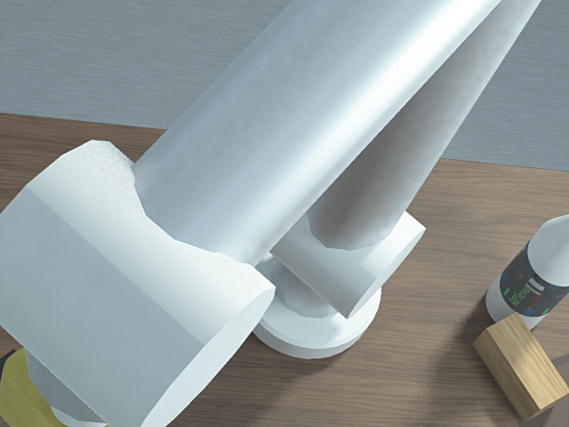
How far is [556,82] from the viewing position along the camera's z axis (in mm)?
2450

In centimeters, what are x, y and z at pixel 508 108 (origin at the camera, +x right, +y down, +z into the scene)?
(42.9, -20.0, 239.7)

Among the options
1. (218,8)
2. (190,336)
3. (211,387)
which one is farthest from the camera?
(218,8)

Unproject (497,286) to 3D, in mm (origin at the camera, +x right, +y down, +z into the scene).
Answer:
(211, 73, 1237)

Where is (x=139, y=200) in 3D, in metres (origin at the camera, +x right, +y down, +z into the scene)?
(-0.070, -0.006, 0.604)

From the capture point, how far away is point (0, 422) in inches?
43.75

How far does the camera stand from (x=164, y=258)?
0.59 meters

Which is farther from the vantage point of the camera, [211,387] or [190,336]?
[211,387]

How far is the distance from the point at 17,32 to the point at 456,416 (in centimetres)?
134.1

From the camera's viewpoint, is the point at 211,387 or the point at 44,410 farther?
the point at 211,387

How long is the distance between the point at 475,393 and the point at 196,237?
2.224ft

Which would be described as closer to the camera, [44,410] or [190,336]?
[190,336]

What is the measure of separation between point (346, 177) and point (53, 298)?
1.411ft

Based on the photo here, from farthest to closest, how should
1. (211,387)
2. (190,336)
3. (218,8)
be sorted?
(218,8)
(211,387)
(190,336)

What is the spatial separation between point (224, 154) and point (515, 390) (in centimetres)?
67.7

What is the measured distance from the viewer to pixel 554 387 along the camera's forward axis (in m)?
1.19

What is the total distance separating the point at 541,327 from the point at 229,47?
1204 millimetres

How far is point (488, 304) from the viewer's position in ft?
4.13

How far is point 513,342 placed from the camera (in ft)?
3.95

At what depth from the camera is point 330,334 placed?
1.18m

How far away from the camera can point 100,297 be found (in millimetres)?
579

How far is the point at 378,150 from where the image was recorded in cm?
93.1

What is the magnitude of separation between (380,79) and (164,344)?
17.3 cm
